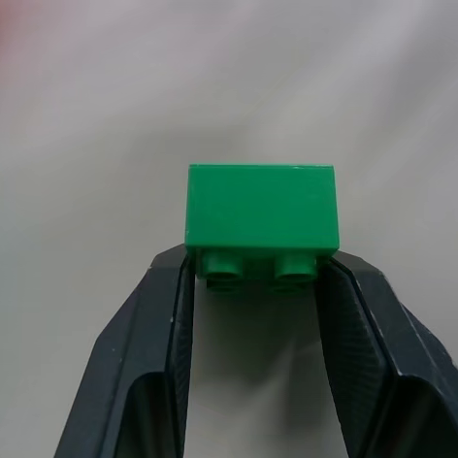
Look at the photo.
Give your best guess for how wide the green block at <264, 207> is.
0.033 m
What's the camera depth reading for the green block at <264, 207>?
0.084 m
